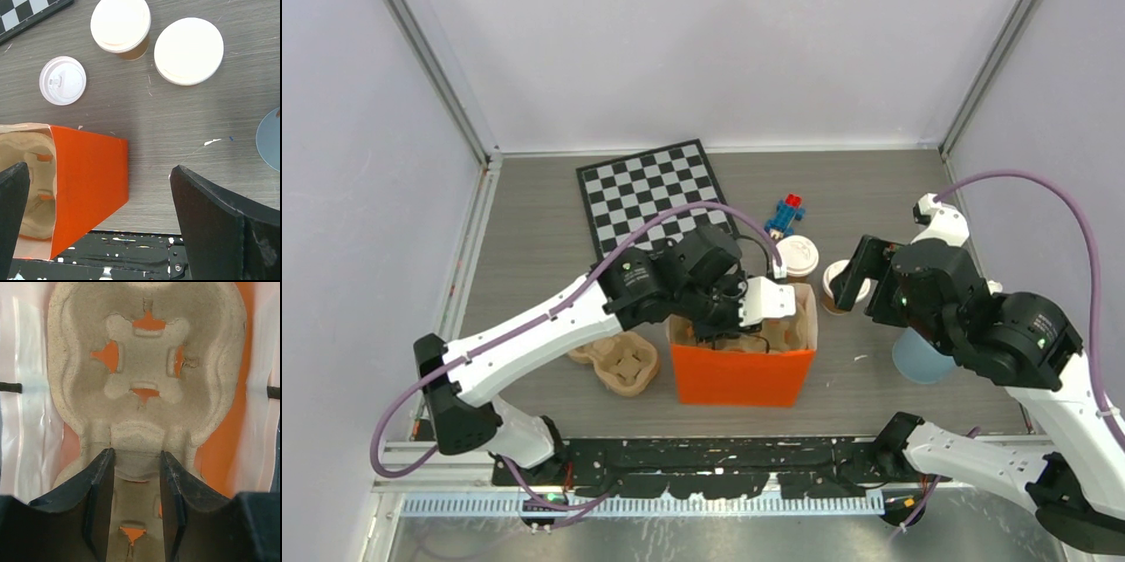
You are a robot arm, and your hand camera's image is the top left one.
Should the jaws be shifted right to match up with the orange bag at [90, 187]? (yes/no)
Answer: No
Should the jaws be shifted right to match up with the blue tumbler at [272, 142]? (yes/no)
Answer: Yes
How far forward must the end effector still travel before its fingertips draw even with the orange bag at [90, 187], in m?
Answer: Around 0.069 metres
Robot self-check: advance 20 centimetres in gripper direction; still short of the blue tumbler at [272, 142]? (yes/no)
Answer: No
